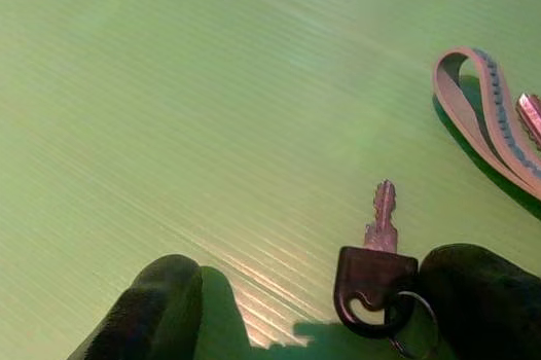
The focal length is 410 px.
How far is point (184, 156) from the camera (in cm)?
12.6
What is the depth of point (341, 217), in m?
0.113
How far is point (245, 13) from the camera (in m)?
0.140
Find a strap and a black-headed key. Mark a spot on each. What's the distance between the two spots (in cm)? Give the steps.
Strap: at (506, 147), depth ≈ 10.3 cm
Black-headed key: at (370, 276), depth ≈ 10.2 cm
Gap across the image ≈ 4.7 cm
Depth gap = 10.3 − 10.2 = 0.1 cm
Total distance = √(gap across the image² + depth gap²) = √(4.7² + 0.1²) = 4.7 cm
